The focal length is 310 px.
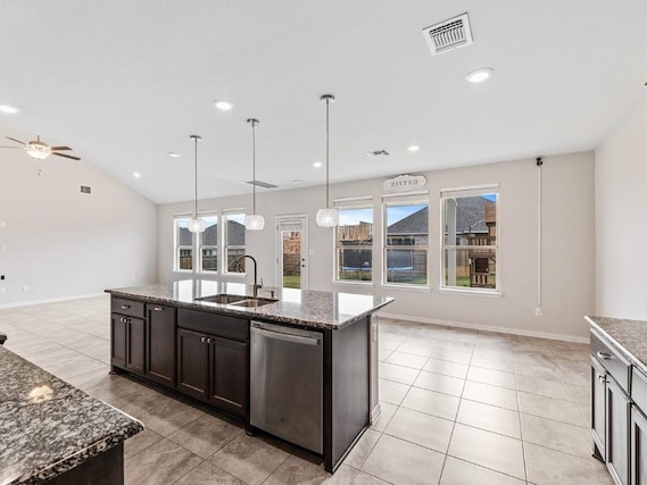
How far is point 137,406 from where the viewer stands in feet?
8.72

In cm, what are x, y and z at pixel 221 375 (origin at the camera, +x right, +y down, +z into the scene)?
(-80, 103, 240)

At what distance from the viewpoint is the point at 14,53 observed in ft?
7.98

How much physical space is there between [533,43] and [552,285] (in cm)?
365

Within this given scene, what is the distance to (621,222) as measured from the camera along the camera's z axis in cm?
345

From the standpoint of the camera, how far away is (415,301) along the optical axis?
5.58 meters

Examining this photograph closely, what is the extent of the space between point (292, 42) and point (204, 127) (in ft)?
6.72

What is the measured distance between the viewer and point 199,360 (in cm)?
253

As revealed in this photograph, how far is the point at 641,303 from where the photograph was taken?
300 cm

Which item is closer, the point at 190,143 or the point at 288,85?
the point at 288,85

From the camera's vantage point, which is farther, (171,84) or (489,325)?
(489,325)

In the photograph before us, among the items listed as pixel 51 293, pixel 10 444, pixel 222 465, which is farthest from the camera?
pixel 51 293

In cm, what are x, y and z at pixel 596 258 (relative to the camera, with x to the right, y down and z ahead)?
(364, 21, 430)

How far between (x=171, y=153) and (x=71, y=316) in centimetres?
366

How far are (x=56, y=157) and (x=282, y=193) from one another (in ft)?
17.0

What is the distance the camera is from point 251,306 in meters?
2.63

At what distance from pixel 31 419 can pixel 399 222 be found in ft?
18.3

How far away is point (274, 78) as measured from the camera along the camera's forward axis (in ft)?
8.66

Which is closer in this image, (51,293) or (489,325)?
(489,325)

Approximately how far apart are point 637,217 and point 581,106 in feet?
3.90

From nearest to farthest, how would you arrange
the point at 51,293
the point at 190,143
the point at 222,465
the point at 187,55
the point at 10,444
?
the point at 10,444
the point at 222,465
the point at 187,55
the point at 190,143
the point at 51,293

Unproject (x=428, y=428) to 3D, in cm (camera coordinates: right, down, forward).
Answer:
(79, 142, 241)

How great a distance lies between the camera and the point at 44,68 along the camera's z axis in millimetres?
2626
